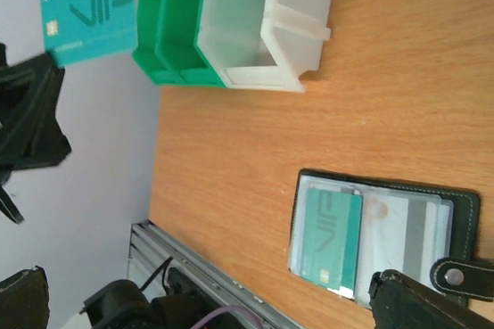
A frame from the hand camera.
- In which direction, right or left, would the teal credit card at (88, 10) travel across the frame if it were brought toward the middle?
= right
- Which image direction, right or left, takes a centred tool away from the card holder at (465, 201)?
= left
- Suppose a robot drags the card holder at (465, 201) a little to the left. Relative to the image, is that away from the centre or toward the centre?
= toward the centre
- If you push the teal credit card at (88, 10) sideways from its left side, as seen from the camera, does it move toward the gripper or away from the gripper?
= toward the gripper
